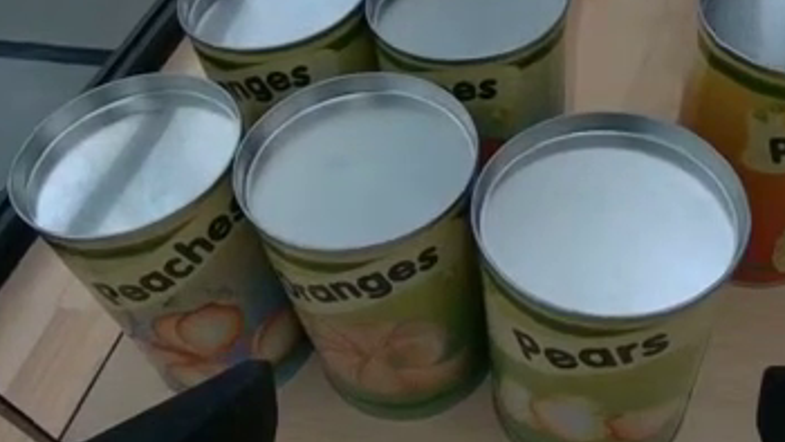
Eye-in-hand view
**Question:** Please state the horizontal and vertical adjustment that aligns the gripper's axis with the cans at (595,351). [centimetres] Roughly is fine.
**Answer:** Right by 2 centimeters, down by 2 centimeters

